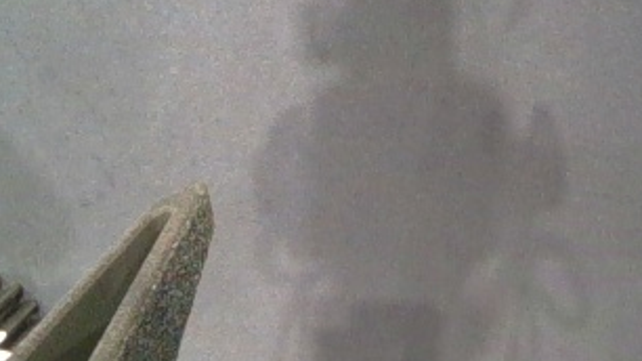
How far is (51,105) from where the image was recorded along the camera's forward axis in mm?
294

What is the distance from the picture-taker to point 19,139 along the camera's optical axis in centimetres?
29.8

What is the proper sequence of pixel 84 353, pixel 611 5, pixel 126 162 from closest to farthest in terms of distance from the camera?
pixel 84 353 < pixel 611 5 < pixel 126 162

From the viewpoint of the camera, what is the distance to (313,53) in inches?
11.16

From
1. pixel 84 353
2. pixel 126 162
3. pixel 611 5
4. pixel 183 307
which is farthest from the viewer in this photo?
pixel 126 162

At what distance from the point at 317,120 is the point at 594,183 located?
0.124 m

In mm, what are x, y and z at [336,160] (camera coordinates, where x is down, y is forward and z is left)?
(-8, 294, -8)

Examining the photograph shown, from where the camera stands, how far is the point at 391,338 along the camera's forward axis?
314mm

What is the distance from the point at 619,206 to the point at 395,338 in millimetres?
119

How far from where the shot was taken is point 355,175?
0.968ft

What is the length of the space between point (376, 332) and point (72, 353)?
23.6 cm

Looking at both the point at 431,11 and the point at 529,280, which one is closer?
the point at 431,11

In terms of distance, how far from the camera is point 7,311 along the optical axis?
12.07 inches

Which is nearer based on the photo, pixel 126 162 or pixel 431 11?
pixel 431 11

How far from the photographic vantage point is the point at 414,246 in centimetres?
30.2

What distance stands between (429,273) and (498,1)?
0.397ft

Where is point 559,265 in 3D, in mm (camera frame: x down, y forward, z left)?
(39, 301, -110)

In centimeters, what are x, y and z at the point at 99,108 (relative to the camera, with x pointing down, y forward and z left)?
(-2.9, 29.3, 8.8)

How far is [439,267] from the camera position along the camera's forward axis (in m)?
0.304

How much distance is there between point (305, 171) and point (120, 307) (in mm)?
202

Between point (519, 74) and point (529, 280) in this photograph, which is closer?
point (519, 74)

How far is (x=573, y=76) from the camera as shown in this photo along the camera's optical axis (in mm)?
279

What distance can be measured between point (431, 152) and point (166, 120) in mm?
110
